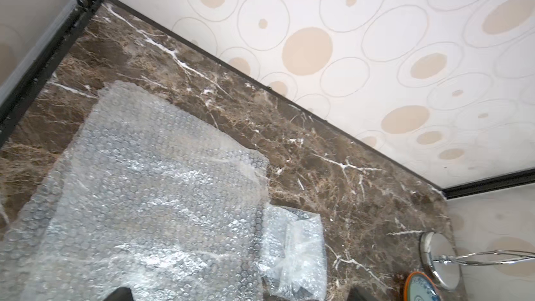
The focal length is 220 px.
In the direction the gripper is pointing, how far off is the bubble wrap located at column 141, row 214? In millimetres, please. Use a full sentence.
For the fingertips to be even with the bubble wrap located at column 141, row 214, the arm must advance 199 millimetres.

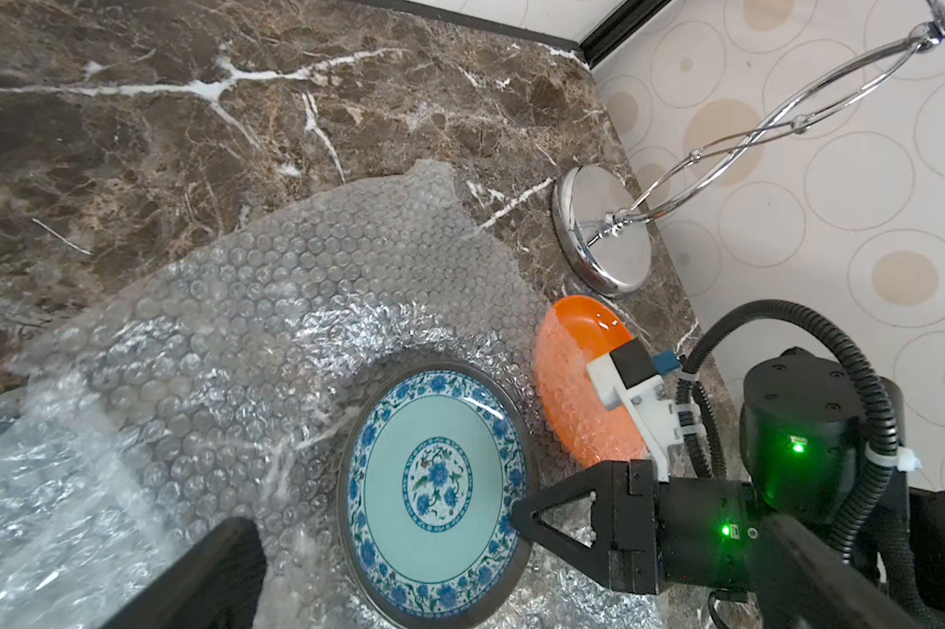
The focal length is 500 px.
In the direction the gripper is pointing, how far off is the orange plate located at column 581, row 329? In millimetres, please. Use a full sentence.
For the fingertips to be even with the orange plate located at column 581, row 329, the arm must advance 319 millimetres.

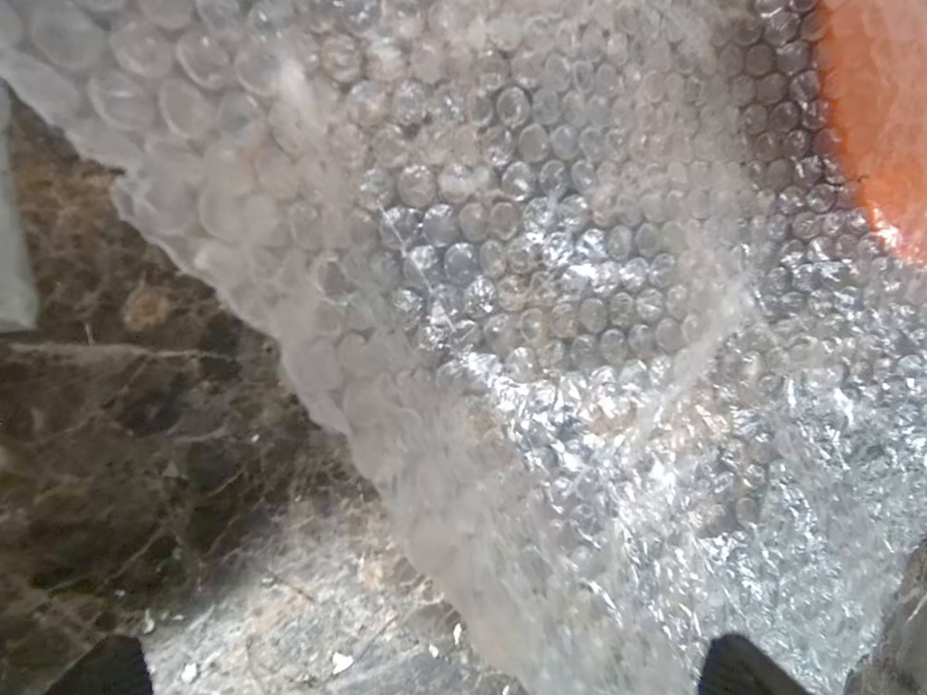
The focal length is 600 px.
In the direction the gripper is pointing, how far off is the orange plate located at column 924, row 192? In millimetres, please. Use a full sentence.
For the fingertips to be even with the orange plate located at column 924, row 192, the arm must advance 167 millimetres.

